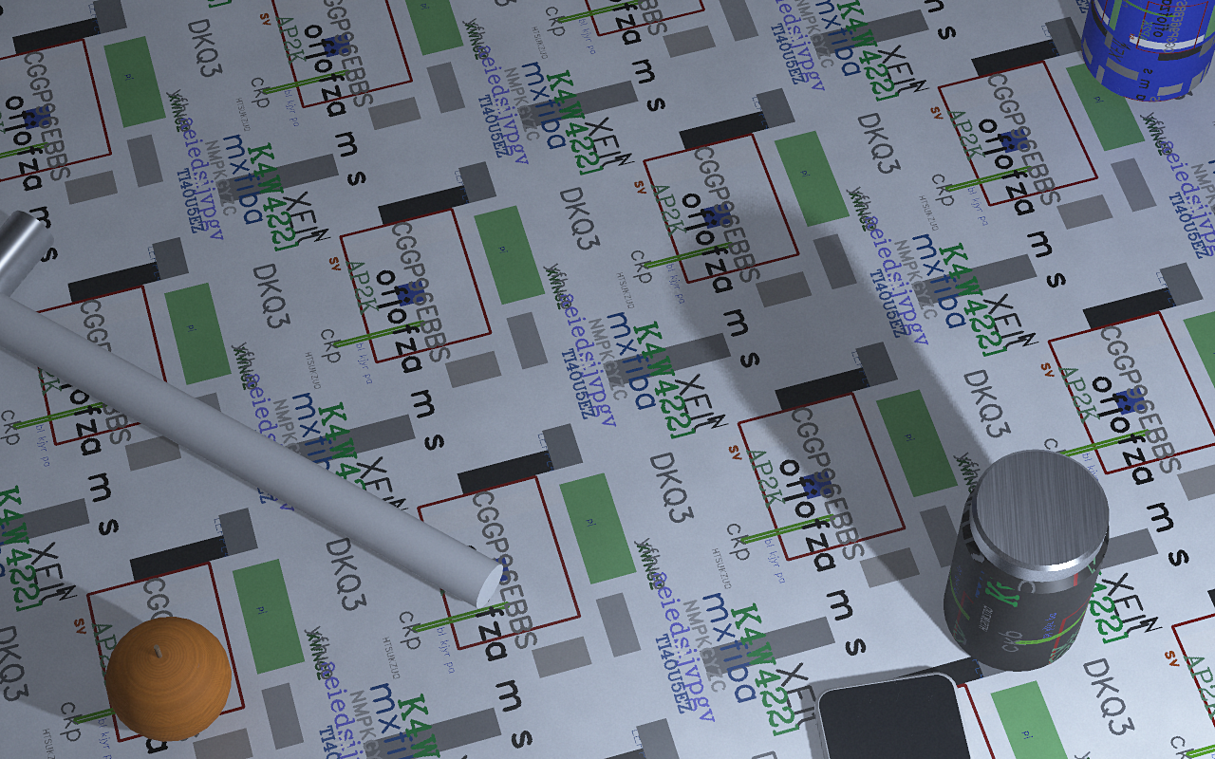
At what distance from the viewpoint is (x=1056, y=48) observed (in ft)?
4.916

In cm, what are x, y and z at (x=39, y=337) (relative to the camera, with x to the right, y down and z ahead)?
(-29.5, -2.2, 138.5)

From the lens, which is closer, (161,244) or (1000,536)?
(1000,536)

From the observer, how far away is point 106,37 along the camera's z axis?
4.959ft

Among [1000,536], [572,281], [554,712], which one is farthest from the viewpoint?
[572,281]

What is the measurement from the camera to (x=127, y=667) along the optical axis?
1.264 metres

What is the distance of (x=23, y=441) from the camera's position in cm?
138.3

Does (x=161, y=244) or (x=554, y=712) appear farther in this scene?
(x=161, y=244)

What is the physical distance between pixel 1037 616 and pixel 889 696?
9.1cm

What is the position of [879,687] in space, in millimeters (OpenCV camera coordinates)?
(132, 150, 1300)

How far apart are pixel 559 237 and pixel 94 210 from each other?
25.4 cm

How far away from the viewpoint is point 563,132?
147.5cm

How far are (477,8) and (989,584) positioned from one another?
1.591 ft

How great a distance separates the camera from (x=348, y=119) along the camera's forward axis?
1481 mm

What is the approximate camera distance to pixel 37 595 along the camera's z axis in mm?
1340

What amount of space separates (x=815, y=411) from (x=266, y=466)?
0.284m

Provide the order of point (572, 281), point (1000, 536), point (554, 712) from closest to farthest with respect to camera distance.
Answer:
point (1000, 536) → point (554, 712) → point (572, 281)

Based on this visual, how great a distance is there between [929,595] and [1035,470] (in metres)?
0.123

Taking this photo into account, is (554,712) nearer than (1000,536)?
No

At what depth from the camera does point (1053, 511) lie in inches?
48.26

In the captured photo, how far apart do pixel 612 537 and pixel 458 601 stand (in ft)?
0.277

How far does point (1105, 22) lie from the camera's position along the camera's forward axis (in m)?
1.440

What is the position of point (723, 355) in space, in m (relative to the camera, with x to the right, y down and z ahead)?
(0.061, -0.013, 1.403)
